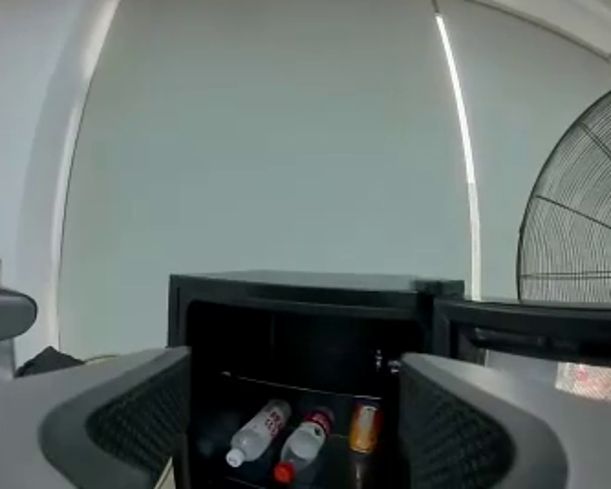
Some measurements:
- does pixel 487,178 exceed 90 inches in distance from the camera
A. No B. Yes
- A
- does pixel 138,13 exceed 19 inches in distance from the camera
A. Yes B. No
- A
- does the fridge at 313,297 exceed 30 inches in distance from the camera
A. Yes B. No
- B
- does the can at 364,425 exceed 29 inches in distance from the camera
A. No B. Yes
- A
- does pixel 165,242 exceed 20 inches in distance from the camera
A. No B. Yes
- B
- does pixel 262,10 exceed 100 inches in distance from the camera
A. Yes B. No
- B
